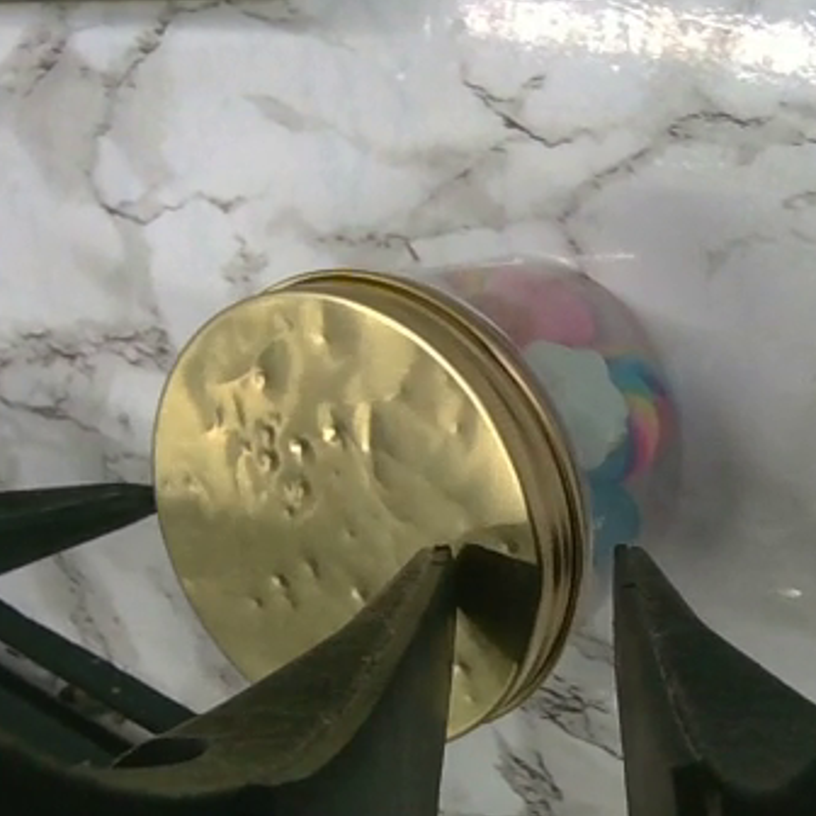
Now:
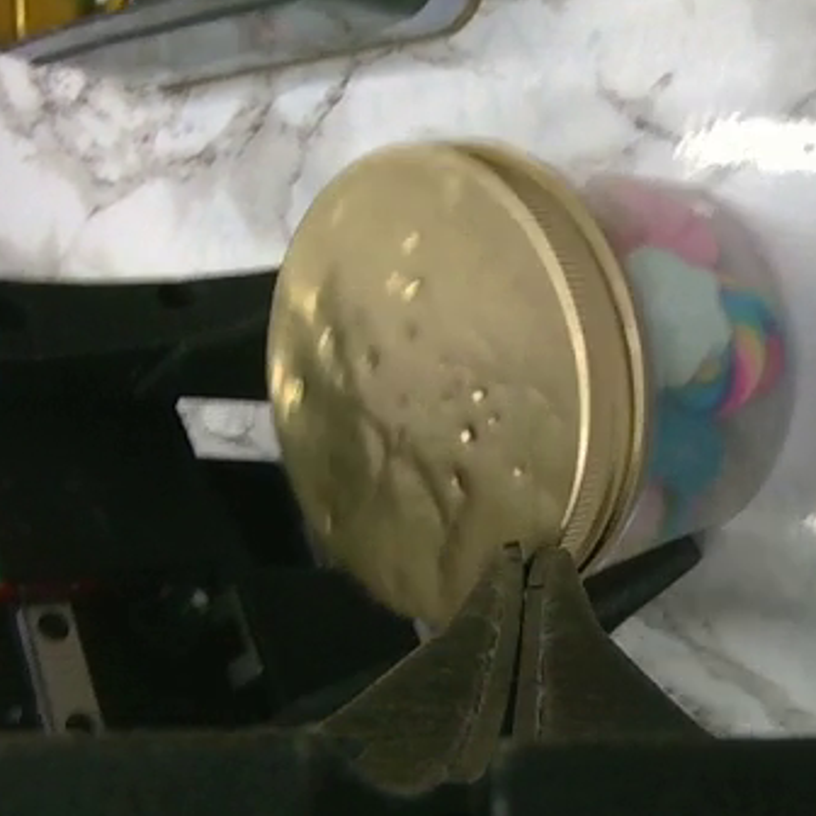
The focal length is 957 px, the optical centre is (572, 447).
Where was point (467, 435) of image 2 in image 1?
moved
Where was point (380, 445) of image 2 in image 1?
moved
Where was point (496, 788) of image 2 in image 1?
on the gripper
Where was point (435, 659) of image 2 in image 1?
on the gripper
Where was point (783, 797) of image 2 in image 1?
on the gripper
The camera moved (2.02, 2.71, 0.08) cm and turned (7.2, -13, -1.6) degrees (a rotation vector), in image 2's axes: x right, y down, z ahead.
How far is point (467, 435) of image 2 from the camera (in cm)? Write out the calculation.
Same point in image 1: it moved, so can't triangulate
Depth ≈ 15.4 cm
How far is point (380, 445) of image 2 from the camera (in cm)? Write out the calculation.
Same point in image 1: it moved, so can't triangulate
Depth ≈ 17.0 cm
